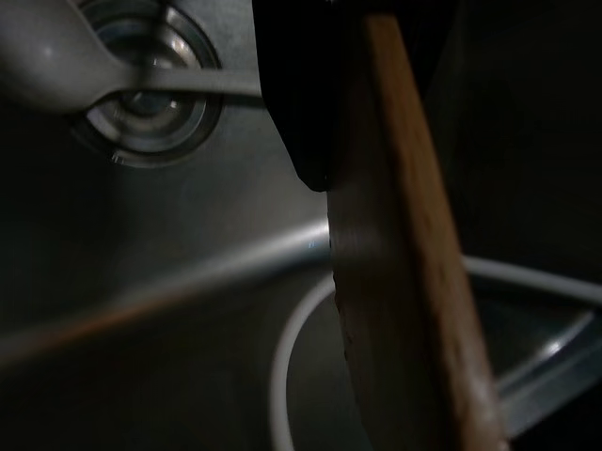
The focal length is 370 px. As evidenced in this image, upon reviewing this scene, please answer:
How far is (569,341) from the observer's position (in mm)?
215

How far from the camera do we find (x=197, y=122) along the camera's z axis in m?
0.254

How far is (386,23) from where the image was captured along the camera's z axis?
52mm

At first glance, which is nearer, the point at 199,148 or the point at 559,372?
the point at 559,372

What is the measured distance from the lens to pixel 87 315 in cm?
25.2

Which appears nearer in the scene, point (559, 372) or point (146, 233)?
point (559, 372)

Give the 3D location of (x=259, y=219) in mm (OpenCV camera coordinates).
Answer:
(-30, -8, 291)

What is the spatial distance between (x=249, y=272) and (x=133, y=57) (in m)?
0.160

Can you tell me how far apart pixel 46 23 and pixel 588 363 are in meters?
0.348

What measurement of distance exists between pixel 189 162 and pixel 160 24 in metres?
0.086

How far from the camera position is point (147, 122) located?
0.787 ft

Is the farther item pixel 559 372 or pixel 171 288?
pixel 171 288

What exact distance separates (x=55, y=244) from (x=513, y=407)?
0.949 feet

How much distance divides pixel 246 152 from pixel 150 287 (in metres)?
0.119

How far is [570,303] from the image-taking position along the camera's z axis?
0.735ft

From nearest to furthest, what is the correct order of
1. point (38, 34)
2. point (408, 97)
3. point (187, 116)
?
1. point (408, 97)
2. point (38, 34)
3. point (187, 116)

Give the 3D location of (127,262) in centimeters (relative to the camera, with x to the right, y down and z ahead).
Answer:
(-12.0, 2.3, 26.2)

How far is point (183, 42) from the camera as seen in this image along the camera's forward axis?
0.783ft

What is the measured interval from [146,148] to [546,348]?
0.275 m

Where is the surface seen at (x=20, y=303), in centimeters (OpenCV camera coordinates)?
(-18.4, 5.0, 24.6)

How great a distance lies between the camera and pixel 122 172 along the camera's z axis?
0.244 m

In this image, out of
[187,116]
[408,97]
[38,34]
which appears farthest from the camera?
[187,116]

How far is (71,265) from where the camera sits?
24.9 cm
